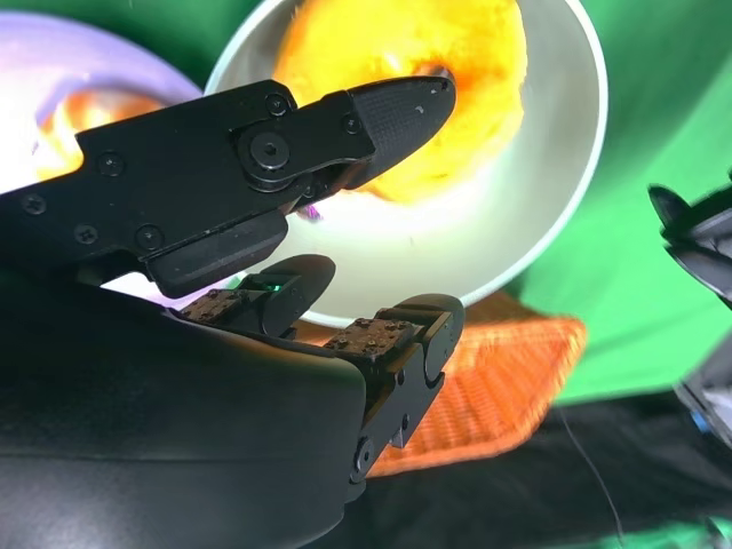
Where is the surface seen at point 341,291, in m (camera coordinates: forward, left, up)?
(0.300, 0.021, -0.012)

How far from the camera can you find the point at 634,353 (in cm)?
55.0

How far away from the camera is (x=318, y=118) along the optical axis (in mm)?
88

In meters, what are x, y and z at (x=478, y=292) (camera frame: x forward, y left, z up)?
(0.292, -0.070, -0.012)

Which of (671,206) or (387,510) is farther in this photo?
(387,510)

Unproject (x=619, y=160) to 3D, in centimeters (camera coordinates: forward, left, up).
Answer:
(34.7, -19.5, 8.9)

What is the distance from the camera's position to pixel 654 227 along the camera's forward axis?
15.99 inches

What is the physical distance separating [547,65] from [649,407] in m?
1.031

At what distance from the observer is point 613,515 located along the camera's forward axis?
2.745ft

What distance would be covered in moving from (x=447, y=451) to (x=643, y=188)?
0.301 m

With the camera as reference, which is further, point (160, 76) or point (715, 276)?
point (715, 276)

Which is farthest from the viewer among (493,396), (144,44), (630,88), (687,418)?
(687,418)

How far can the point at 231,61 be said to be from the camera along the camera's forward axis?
164 millimetres

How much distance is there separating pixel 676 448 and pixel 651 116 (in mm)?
900

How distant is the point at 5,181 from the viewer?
25.5cm

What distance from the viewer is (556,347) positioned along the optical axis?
373 millimetres

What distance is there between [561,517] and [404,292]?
2.504 feet

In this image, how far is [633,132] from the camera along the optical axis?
332 millimetres

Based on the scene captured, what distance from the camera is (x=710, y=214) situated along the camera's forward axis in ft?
0.872

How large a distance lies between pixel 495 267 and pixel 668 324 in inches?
14.26

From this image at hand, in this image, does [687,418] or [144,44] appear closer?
[144,44]

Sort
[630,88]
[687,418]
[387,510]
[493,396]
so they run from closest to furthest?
[630,88]
[493,396]
[387,510]
[687,418]

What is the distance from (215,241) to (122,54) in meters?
0.207
